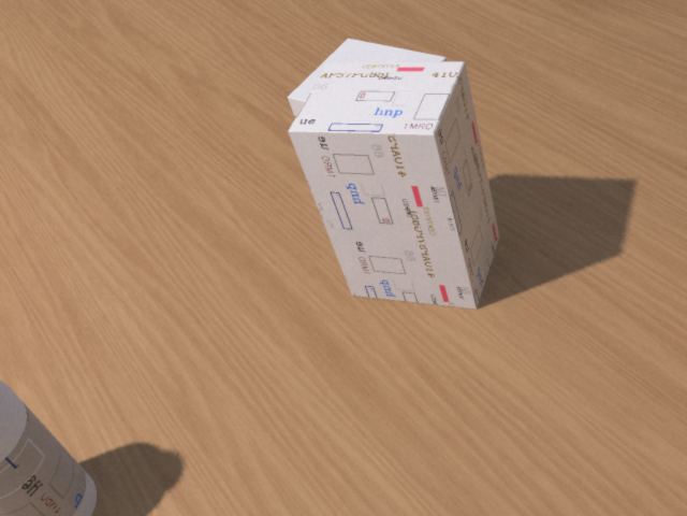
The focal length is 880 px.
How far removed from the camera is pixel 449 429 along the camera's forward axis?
1.732 ft

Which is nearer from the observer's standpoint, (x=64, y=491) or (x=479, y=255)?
(x=64, y=491)

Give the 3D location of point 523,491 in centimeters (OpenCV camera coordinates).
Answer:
(9.9, 12.9, 48.8)

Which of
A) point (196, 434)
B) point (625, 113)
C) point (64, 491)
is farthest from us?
point (625, 113)

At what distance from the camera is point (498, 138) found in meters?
0.698

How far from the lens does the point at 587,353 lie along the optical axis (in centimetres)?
53.9

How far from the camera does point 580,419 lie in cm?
50.9

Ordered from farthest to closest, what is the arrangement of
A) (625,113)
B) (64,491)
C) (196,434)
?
(625,113)
(196,434)
(64,491)

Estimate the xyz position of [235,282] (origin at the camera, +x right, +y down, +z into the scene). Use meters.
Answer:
(-0.081, 0.018, 0.664)

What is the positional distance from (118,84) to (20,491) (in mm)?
519

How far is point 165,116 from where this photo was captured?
84.8cm

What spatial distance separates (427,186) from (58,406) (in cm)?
31.0

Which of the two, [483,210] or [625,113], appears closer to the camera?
[483,210]

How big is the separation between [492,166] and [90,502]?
37.3cm

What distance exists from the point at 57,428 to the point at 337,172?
0.883ft

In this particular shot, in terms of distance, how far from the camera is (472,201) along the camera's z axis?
1.829ft

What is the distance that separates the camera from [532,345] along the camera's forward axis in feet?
1.816

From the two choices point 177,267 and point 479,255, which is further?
point 177,267

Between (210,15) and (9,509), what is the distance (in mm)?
615

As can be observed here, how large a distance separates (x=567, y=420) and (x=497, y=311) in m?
0.095

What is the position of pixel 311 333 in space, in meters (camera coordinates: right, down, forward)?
(-0.022, 0.052, 0.609)

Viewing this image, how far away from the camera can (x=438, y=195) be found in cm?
51.6

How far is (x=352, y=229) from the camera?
0.567 m
